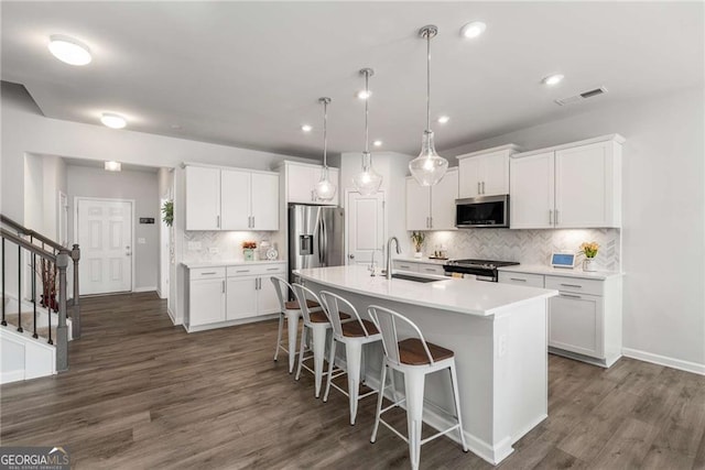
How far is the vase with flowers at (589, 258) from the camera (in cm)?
362.0
